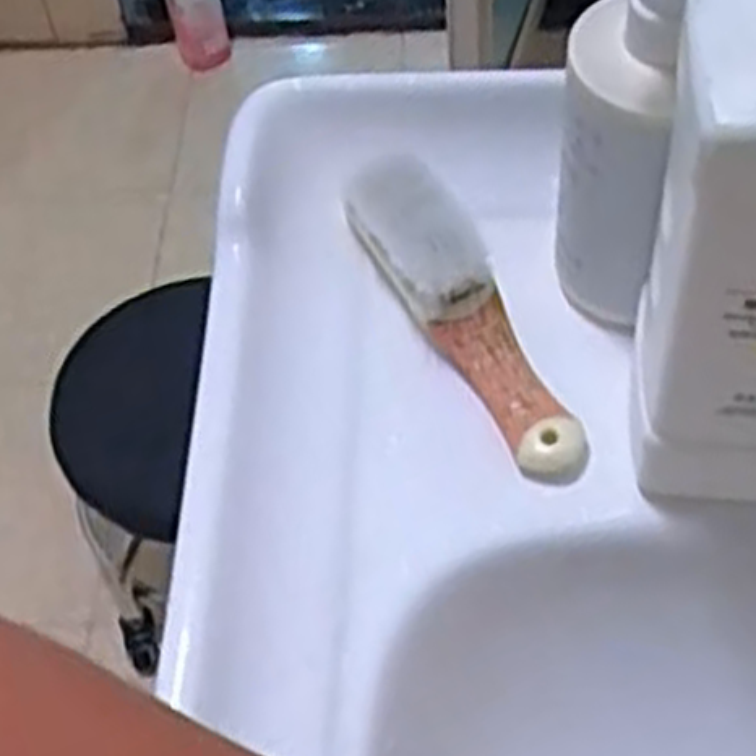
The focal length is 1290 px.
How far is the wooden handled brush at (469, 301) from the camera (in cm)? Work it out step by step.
Opposite edges: (370, 163), (571, 482)
Physical size across the view ≈ 15.5 cm
Size in pixels = √((571 − 370)² + (482 − 163)²) = 377 px
Distance from the camera = focal length × physical size / size in pixels = 1290 × 15.5 / 377 = 53.0 cm
